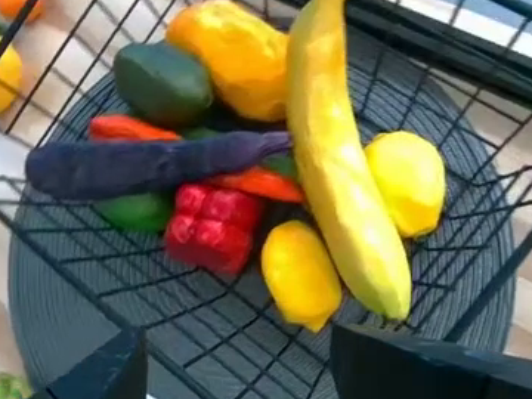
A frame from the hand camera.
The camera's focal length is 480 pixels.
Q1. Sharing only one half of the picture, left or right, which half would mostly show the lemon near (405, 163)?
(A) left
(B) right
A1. (B) right

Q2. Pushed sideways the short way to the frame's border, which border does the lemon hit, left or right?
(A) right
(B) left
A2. (A) right

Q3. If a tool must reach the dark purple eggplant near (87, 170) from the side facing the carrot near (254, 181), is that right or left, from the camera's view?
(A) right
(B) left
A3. (A) right

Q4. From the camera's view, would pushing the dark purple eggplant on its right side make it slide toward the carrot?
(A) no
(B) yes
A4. (A) no

